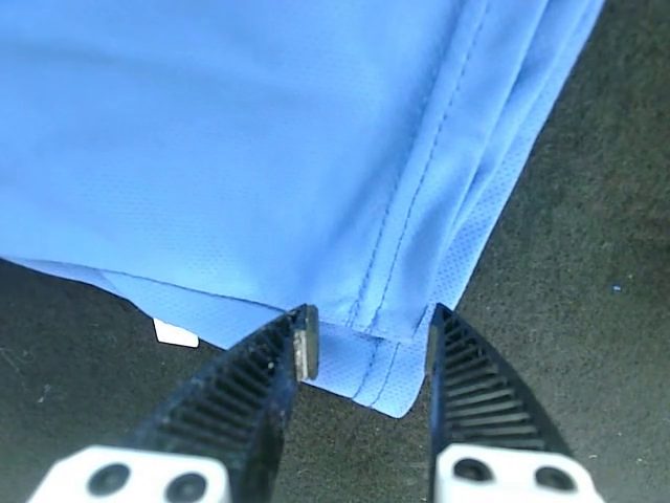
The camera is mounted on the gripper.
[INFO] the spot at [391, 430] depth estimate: 18 centimetres.
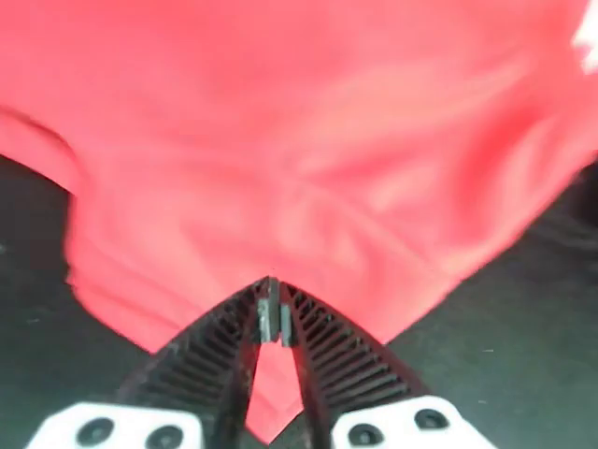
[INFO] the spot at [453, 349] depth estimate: 19 centimetres.
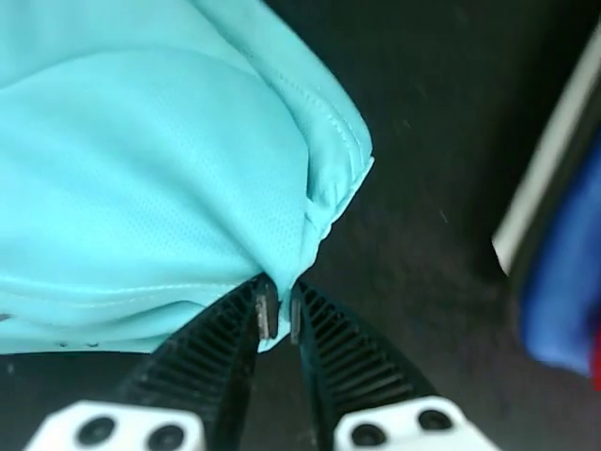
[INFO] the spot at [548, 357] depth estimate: 15 centimetres.
